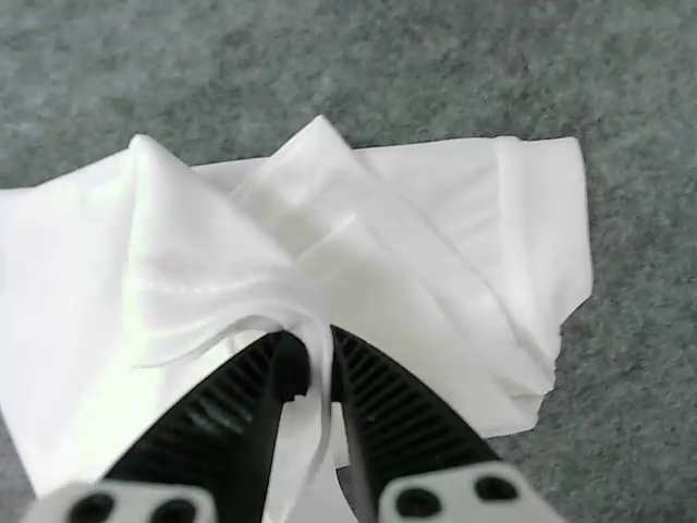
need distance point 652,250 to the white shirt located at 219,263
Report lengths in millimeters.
158 mm
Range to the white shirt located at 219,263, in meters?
0.14 m
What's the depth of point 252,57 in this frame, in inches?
6 in
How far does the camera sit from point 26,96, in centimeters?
16 cm
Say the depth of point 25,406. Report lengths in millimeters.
168 mm
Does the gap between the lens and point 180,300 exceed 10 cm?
yes
